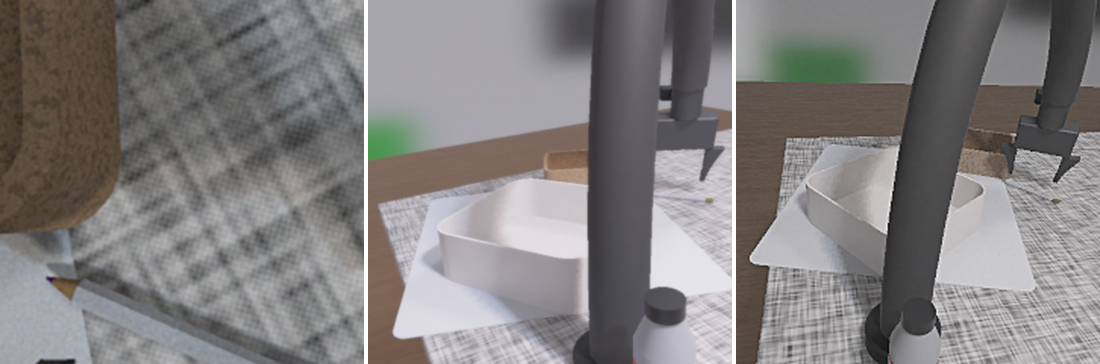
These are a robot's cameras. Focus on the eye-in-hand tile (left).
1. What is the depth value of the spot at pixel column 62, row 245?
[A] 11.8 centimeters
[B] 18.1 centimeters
B
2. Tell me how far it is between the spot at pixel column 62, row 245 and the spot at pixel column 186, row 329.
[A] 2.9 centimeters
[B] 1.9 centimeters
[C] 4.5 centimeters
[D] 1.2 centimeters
C
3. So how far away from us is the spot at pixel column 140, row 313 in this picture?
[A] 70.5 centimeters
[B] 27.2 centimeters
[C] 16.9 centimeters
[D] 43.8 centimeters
C
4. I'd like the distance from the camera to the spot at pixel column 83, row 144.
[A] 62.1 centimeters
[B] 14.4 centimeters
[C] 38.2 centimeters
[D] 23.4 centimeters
B
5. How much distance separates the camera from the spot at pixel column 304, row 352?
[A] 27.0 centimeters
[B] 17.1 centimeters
B
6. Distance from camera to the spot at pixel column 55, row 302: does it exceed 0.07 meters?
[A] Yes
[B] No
A
